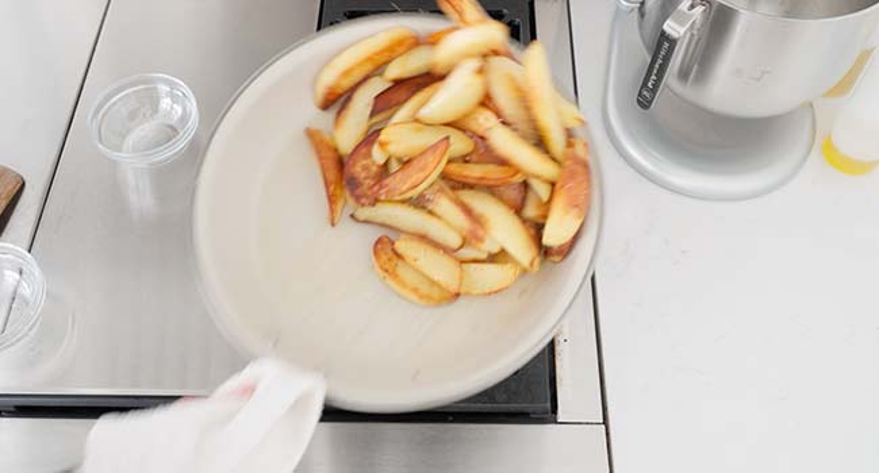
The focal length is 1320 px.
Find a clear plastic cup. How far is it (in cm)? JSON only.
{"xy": [145, 119], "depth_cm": 105.2}
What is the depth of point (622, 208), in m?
1.010
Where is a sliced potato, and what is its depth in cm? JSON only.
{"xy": [542, 99], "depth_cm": 89.0}
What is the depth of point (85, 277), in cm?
98.3
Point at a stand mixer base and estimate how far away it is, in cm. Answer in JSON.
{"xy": [697, 133], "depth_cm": 102.6}
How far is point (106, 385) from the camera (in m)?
0.936
